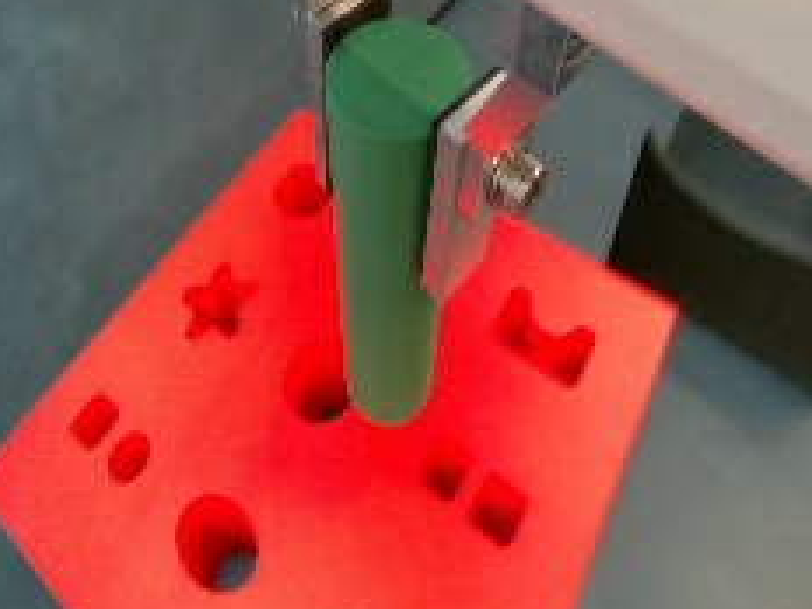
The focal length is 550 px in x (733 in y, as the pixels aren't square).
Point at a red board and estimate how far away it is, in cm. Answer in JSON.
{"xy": [442, 558], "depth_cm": 20.6}
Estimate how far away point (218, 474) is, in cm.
23.0
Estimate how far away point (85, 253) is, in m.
0.321
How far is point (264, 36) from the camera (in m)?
0.381
